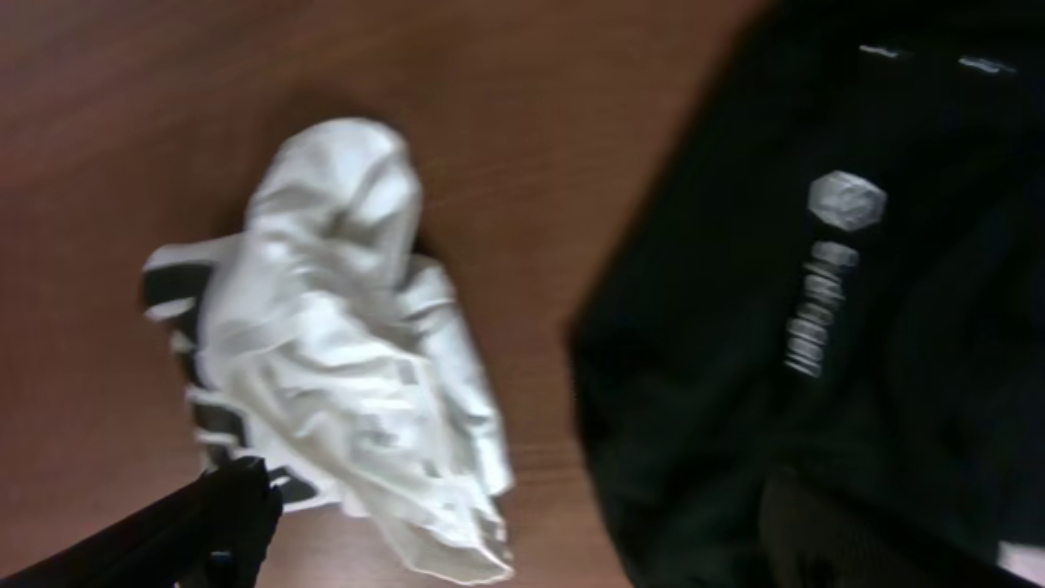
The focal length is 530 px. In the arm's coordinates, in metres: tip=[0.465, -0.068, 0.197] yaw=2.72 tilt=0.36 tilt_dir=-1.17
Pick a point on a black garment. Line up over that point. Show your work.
Black garment: at (879, 90)
Going straight down, the gripper lands at: (619, 293)
Offset right in the picture ≈ 0.107 m
Offset up in the picture ≈ 0.096 m
Picture right, in the arm's axes = (cos(yaw), sin(yaw)) = (cos(2.72), sin(2.72)) = (-0.912, 0.409)
Picture up, in the arm's axes = (-sin(yaw), cos(yaw)) = (-0.409, -0.912)
Move = offset right * picture right + offset up * picture up = 0.107 * (-0.912, 0.409) + 0.096 * (-0.409, -0.912) = (-0.137, -0.044) m
Goal = tip + move = (0.465, -0.068) + (-0.137, -0.044) = (0.328, -0.112) m
Length of the move = sqrt((-0.137)^2 + (-0.044)^2) = 0.144 m
Already lined up (within 0.02 m)? 0.144 >= 0.02, so no
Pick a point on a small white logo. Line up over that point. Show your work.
Small white logo: at (846, 198)
Going straight down, the gripper lands at: (619, 293)
Offset right in the picture ≈ 0.101 m
Offset up in the picture ≈ 0.051 m
Picture right, in the arm's axes = (cos(yaw), sin(yaw)) = (cos(2.72), sin(2.72)) = (-0.912, 0.409)
Picture up, in the arm's axes = (-sin(yaw), cos(yaw)) = (-0.409, -0.912)
Move = offset right * picture right + offset up * picture up = 0.101 * (-0.912, 0.409) + 0.051 * (-0.409, -0.912) = (-0.113, -0.005) m
Goal = tip + move = (0.465, -0.068) + (-0.113, -0.005) = (0.352, -0.073) m
Length of the move = sqrt((-0.113)^2 + (-0.005)^2) = 0.113 m
Already lined up (within 0.02 m)? 0.113 >= 0.02, so no
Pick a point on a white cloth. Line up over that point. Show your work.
White cloth: at (329, 351)
Going straight down, the gripper lands at: (619, 293)
Offset right in the picture ≈ -0.134 m
Offset up in the picture ≈ -0.025 m
Picture right, in the arm's axes = (cos(yaw), sin(yaw)) = (cos(2.72), sin(2.72)) = (-0.912, 0.409)
Picture up, in the arm's axes = (-sin(yaw), cos(yaw)) = (-0.409, -0.912)
Move = offset right * picture right + offset up * picture up = -0.134 * (-0.912, 0.409) + (-0.025) * (-0.409, -0.912) = (0.132, -0.032) m
Goal = tip + move = (0.465, -0.068) + (0.132, -0.032) = (0.597, -0.100) m
Length of the move = sqrt(0.132^2 + (-0.032)^2) = 0.136 m
Already lined up (within 0.02 m)? 0.136 >= 0.02, so no
